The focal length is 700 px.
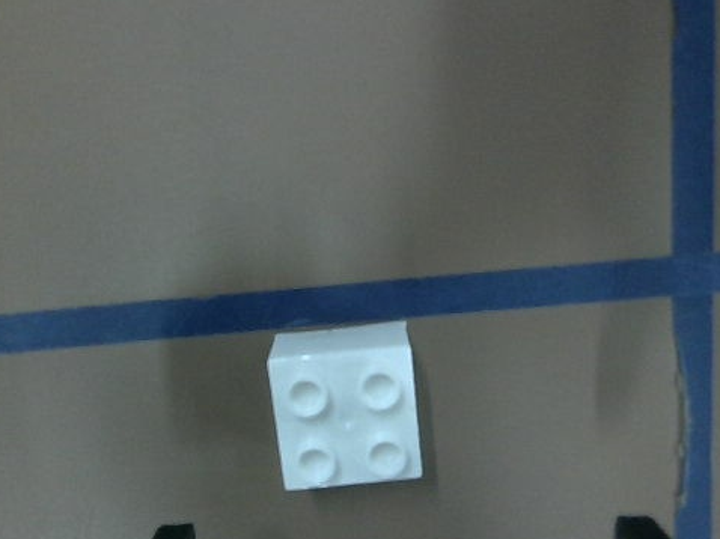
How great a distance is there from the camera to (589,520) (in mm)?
183

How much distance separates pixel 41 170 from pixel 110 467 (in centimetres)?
7.7

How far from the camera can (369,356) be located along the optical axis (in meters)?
0.15

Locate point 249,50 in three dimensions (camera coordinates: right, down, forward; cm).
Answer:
(-2.5, -5.0, 16.2)

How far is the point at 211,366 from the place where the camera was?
0.572 feet

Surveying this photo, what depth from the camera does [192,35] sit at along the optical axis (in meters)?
0.16

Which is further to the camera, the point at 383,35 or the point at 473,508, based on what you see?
the point at 473,508

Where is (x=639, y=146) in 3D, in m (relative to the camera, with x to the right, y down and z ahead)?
(0.066, -0.029, 0.167)

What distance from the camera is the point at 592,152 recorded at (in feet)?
0.55

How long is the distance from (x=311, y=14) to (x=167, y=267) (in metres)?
0.07

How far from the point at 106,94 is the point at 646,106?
0.13m

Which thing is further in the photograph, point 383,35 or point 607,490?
point 607,490

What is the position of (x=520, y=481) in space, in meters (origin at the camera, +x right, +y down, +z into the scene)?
(0.042, 0.055, 0.181)

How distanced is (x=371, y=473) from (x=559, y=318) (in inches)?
2.36

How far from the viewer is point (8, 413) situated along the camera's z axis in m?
0.17

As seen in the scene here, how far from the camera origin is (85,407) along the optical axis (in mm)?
175

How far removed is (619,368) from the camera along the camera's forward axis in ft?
0.58

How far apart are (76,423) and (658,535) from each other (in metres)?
0.14

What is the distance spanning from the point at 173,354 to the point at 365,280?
51mm

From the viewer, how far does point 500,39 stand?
0.16 m
